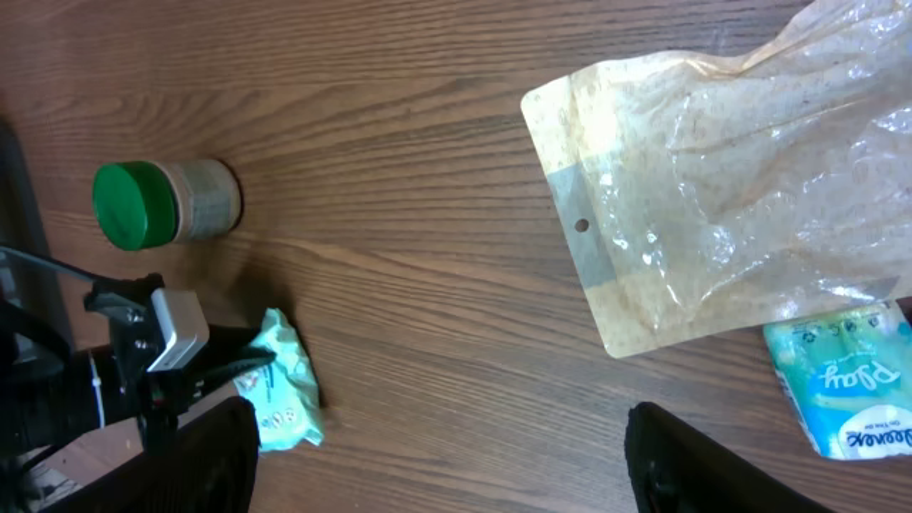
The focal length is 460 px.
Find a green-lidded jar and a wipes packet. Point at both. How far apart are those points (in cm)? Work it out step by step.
Green-lidded jar: pixel (163, 201), depth ≈ 33.3 cm
Wipes packet: pixel (841, 351), depth ≈ 20.9 cm
Offset in the image plane ≈ 39.5 cm
Depth offset = 33.3 - 20.9 = 12.4 cm
Distance = √(offset in the image plane² + depth offset²) = √(39.5² + 12.4²) = 41.4 cm
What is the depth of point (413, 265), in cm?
33.4
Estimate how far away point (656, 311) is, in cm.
25.4
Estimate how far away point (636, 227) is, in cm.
24.4
